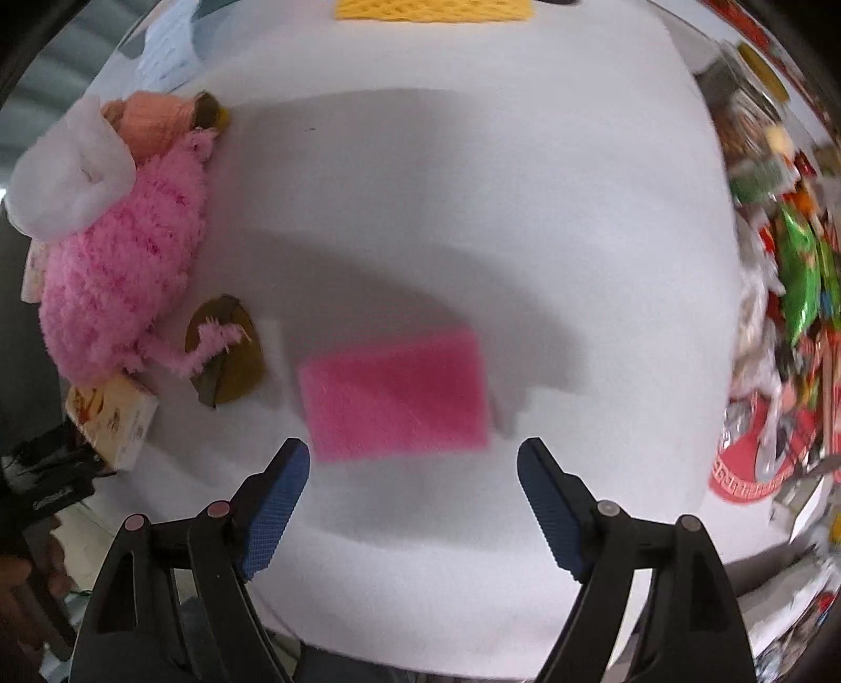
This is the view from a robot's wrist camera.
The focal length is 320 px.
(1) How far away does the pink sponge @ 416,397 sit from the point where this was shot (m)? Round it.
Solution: 0.11
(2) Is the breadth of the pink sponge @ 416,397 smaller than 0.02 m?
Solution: no
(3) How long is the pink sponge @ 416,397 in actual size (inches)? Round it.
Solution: 3
